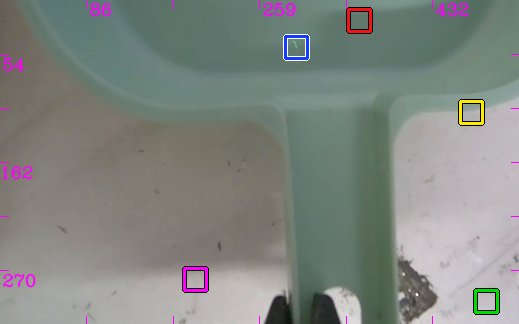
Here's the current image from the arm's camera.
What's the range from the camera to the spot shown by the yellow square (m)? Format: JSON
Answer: {"estimate_m": 0.110}
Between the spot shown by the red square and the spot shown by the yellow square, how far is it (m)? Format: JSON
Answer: {"estimate_m": 0.048}
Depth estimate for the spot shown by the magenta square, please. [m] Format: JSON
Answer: {"estimate_m": 0.125}
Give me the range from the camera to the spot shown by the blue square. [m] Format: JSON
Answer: {"estimate_m": 0.108}
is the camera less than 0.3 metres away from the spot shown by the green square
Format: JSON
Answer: {"estimate": true}
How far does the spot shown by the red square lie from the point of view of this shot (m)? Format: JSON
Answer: {"estimate_m": 0.106}
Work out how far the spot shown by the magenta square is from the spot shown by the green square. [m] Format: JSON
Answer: {"estimate_m": 0.100}
